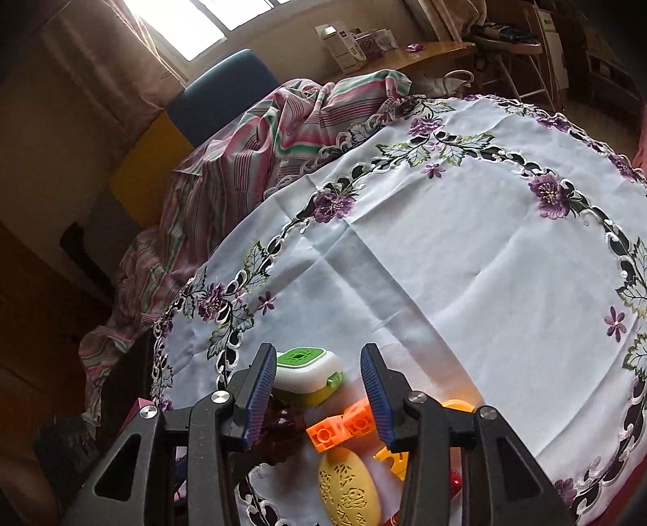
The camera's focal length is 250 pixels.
1. depth from camera for the spot at pixel (284, 92)
Report lengths in m.
0.392
2. what is distance of the spot at pixel (200, 96) to the camera
Report lengths in m.
0.601
3. How much larger is the depth of the spot at pixel (197, 341) than that of the spot at pixel (481, 349)? Report lengths in m.
0.179
